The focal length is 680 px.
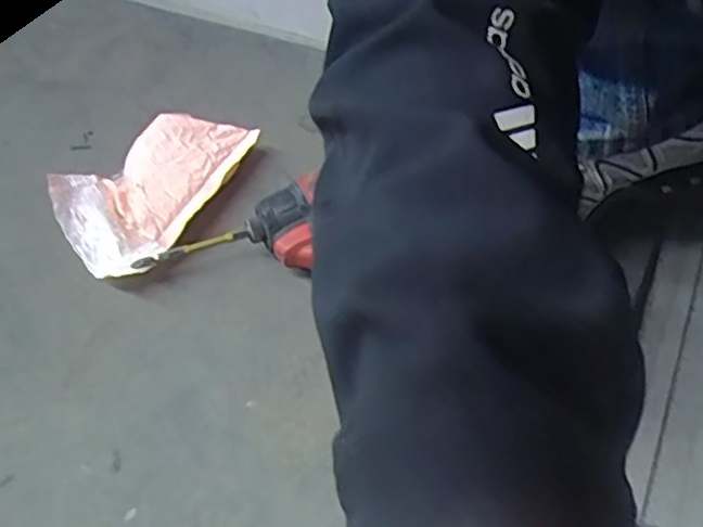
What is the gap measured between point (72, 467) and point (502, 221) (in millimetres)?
342

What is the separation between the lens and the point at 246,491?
0.39 meters

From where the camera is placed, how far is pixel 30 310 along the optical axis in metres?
0.51

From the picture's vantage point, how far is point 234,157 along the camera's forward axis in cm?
59.5

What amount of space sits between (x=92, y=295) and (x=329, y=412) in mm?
205

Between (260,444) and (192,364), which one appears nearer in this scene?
(260,444)

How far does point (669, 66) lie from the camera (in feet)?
1.46

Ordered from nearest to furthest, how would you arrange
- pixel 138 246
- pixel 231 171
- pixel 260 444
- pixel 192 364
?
1. pixel 260 444
2. pixel 192 364
3. pixel 138 246
4. pixel 231 171

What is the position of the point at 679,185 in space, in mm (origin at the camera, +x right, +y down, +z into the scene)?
(268, -63, 558)

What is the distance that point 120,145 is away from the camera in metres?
0.84

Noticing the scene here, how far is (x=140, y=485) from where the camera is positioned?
0.40m

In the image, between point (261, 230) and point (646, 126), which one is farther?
point (261, 230)

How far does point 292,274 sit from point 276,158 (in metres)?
0.16

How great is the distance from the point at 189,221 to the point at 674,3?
371 millimetres

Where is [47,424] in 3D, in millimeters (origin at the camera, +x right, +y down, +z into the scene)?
(-193, 102, 432)

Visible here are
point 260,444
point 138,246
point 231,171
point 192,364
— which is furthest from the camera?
point 231,171

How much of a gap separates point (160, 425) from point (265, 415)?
0.07m

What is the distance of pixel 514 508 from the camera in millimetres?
117

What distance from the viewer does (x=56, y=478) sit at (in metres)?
0.40

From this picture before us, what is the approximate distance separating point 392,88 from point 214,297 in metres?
0.33

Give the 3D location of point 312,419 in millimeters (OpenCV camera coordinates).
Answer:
(-24, 97, 427)

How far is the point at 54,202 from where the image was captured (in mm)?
547

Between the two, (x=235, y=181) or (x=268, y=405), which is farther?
(x=235, y=181)
